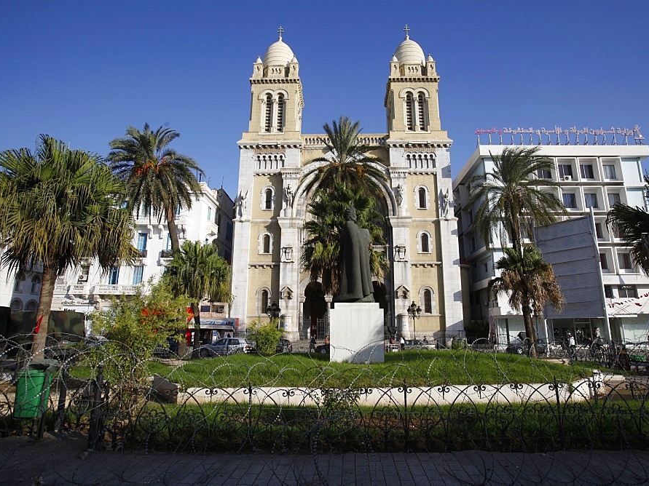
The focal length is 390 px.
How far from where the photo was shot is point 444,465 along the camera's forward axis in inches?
205

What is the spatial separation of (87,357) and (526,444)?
304 inches

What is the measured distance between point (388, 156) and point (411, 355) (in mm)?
27163

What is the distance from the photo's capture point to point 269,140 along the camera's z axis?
3767 centimetres

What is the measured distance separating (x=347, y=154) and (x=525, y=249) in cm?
1156

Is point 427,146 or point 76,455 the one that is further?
point 427,146

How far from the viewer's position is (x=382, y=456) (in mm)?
5585

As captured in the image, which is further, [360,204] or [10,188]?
[360,204]

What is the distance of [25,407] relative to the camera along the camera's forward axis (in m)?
6.70

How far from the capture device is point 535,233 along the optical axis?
22314mm

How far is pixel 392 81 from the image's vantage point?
129 ft

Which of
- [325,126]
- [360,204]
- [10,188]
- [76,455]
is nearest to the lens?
[76,455]

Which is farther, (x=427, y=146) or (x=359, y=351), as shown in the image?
(x=427, y=146)

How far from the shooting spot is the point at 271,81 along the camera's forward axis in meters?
39.7

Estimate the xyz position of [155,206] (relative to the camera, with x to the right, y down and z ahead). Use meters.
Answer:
(-9.83, -2.15, 22.97)

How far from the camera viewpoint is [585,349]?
67.0 ft

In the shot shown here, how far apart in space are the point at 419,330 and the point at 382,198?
1233 cm

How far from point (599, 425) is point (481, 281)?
32142 millimetres

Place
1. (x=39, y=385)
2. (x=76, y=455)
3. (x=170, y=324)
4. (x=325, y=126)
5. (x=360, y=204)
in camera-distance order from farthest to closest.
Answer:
(x=325, y=126) → (x=360, y=204) → (x=170, y=324) → (x=39, y=385) → (x=76, y=455)

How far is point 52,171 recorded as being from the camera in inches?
480

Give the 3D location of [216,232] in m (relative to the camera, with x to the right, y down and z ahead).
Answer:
(-11.29, -1.12, 41.18)

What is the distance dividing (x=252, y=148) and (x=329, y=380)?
3166cm

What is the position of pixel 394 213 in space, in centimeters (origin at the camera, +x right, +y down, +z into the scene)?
(639, -269, 3509)
